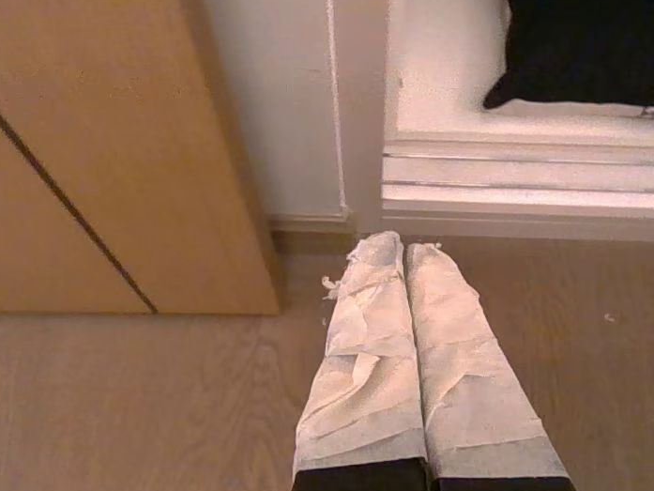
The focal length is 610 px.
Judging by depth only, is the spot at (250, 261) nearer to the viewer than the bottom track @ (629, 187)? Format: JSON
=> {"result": true}
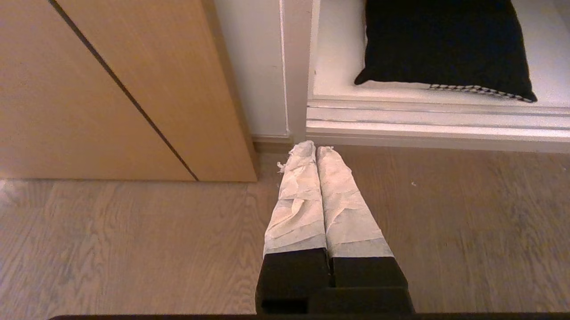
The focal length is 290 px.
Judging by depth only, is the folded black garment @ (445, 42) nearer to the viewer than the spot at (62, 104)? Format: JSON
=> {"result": false}
